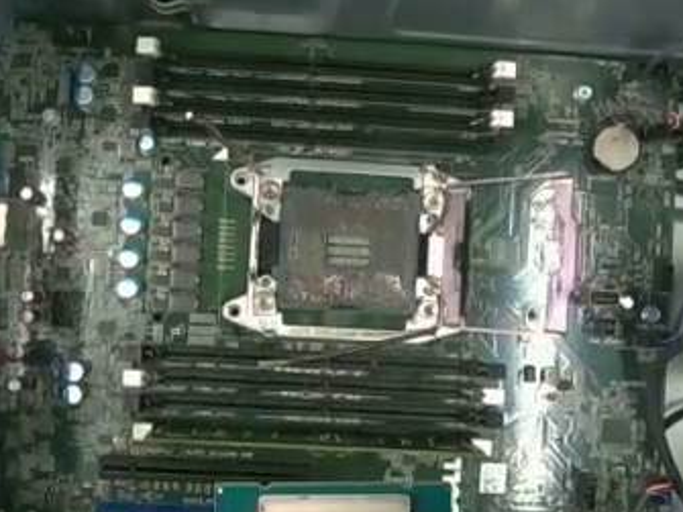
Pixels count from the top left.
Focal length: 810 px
distance between the surface at <620, 127> and the surface at <667, 237>: 5.4 centimeters.
distance between the surface at <655, 90> and the surface at <266, 309>: 19.8 centimeters.
distance between the surface at <206, 435> and the surface at <282, 237>: 9.0 centimeters.
the surface at <206, 435> z-depth: 33.8 centimeters.
